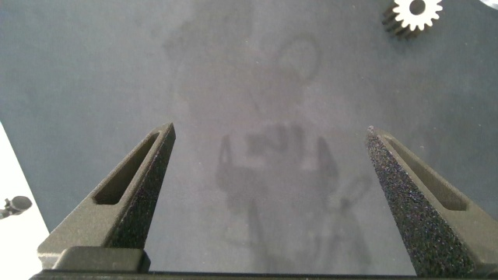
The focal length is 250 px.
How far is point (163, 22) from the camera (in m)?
0.277
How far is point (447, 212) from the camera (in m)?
0.075
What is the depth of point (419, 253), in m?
0.084
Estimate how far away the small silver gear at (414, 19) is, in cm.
25.9
